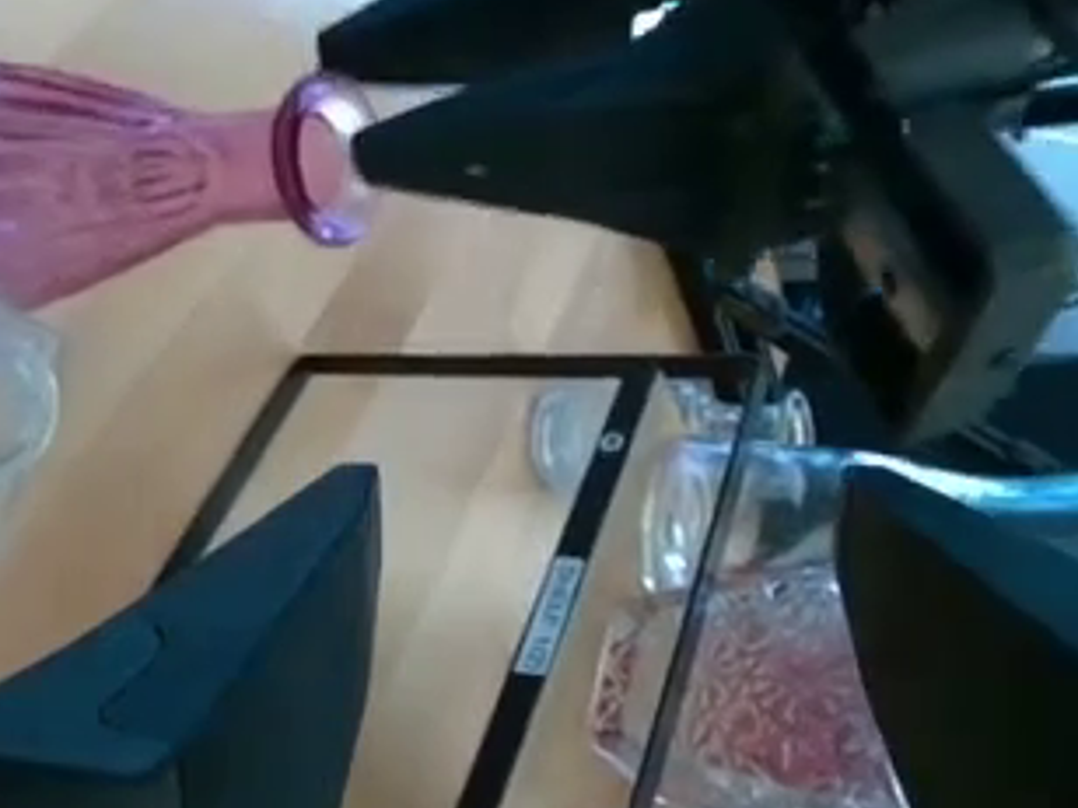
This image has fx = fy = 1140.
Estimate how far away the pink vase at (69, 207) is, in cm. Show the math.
Actual span ≈ 4.9 cm
Opposite edges: (65, 294), (77, 77)
Apparent span = √((77 − 65)² + (294 − 77)²) = 217 px
Depth = focal length × actual span / apparent span = 1140 × 4.9 / 217 = 25.7 cm
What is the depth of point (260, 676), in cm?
6.9
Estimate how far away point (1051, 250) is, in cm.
17.7
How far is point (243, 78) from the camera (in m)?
0.409
